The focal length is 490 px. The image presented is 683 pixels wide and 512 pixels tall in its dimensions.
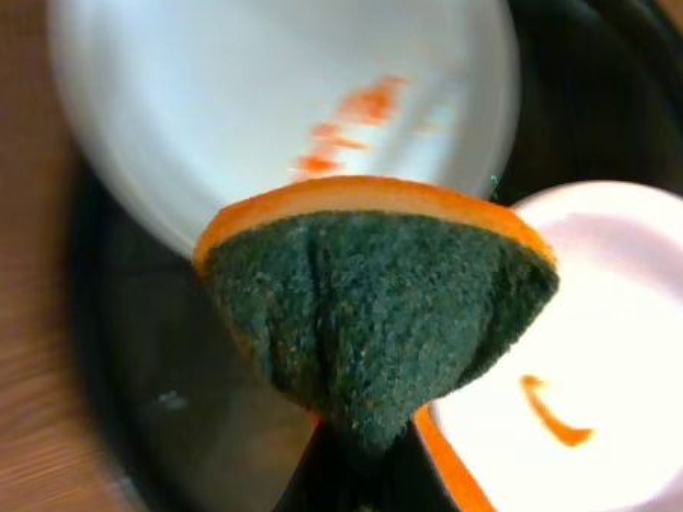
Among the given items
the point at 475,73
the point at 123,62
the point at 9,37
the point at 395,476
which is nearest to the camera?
the point at 395,476

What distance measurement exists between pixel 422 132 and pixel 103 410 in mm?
188

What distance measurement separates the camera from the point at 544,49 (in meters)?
0.27

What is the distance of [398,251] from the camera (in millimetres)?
69

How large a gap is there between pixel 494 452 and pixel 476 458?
0.01 metres

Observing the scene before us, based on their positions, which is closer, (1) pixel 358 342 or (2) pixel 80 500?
(1) pixel 358 342

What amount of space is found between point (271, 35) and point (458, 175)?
0.356ft

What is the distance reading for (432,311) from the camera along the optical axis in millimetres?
71

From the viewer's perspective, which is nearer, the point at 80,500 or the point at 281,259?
the point at 281,259

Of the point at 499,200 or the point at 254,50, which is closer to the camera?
the point at 254,50

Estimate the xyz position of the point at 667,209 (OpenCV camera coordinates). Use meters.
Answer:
(0.178, -0.026, 0.256)

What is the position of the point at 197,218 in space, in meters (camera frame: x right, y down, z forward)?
(-0.059, -0.015, 0.205)

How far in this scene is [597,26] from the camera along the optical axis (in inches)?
10.79

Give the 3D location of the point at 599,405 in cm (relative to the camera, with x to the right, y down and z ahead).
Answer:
(14.4, 8.3, 26.4)

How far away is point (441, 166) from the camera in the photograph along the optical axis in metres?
0.24

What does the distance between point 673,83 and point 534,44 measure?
98 millimetres

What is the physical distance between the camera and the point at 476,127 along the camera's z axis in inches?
9.53

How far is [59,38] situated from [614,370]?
31.8 centimetres

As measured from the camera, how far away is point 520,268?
0.235 ft

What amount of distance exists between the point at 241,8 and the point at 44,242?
127mm

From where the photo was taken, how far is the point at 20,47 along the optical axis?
0.21 metres

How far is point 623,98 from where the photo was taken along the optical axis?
0.28 m

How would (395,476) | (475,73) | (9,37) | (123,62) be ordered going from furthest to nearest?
(475,73)
(9,37)
(123,62)
(395,476)
